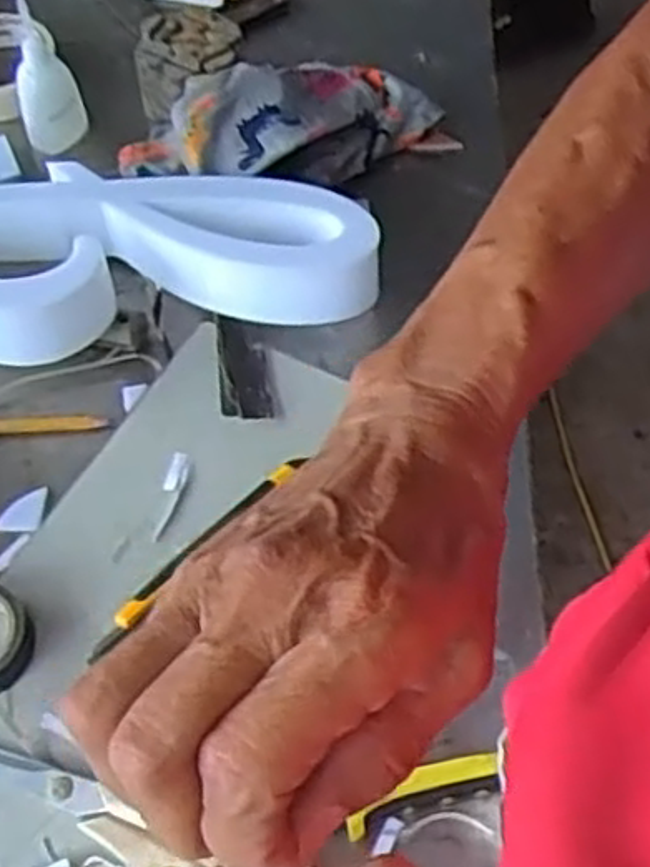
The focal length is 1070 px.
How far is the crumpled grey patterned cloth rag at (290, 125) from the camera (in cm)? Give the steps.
Endpoints: (159, 129), (460, 148)
True size ≈ 19.9 cm
Size in pixels = sqrt((460 - 159)^2 + (148 - 129)^2) = 302 px
Distance from the camera = focal length * true size / size in pixels = 1070 * 19.9 / 302 = 70.5 cm
